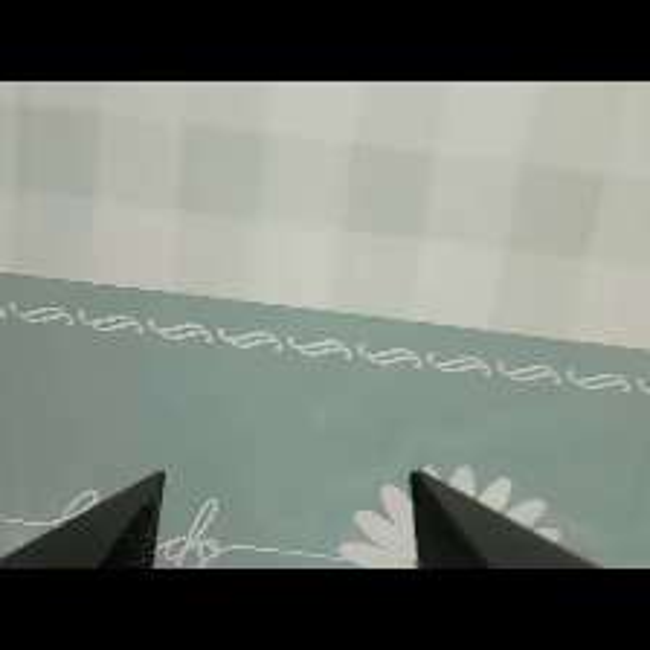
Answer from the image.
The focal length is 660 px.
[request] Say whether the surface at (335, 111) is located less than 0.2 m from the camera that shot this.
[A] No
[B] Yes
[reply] A
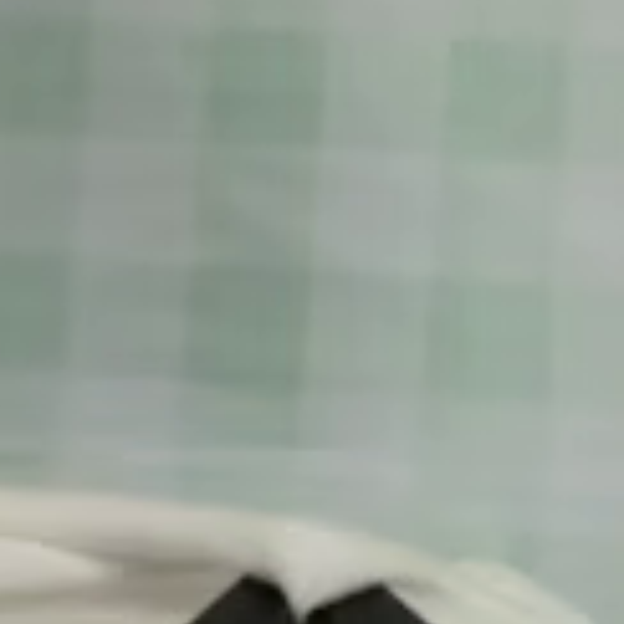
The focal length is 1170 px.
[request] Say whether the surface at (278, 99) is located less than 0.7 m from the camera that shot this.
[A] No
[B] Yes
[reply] B
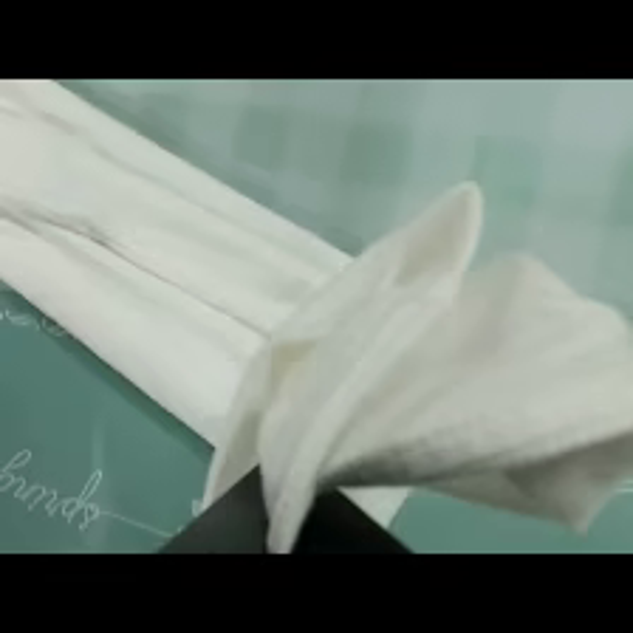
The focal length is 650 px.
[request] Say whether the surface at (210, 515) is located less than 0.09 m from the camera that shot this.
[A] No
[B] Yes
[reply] A
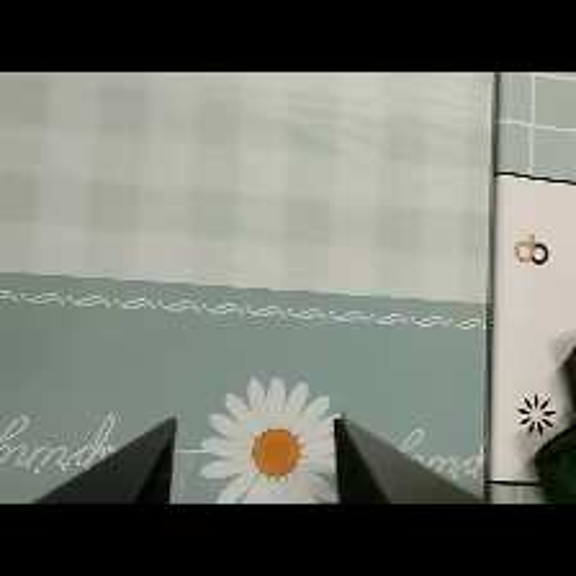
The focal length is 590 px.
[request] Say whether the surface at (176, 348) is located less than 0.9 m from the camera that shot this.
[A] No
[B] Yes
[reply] B
